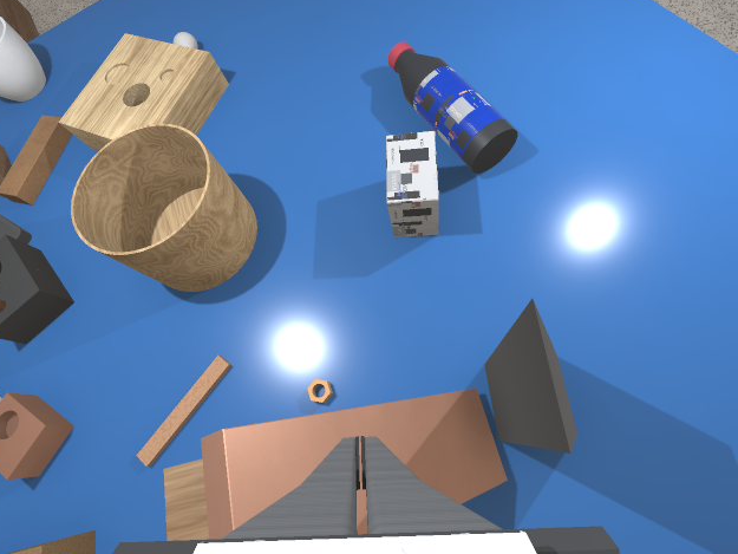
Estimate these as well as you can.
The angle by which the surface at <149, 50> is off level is 0 degrees.
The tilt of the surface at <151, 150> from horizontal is 89 degrees.
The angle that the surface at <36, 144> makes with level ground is 1 degree.
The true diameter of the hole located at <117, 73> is 34mm.
